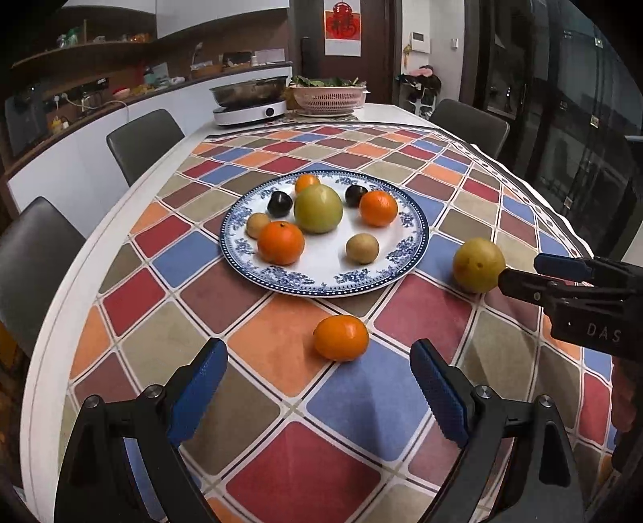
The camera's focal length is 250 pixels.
Scanning the image like a line of English text, which would you come to first, the loose small orange at column 340, row 337 or the loose yellow fruit at column 478, row 264?

The loose small orange.

If the arm carries something sideways from the loose small orange at column 340, row 337 to the loose yellow fruit at column 478, row 264, which direction does it move across the picture, right or left?

Right.

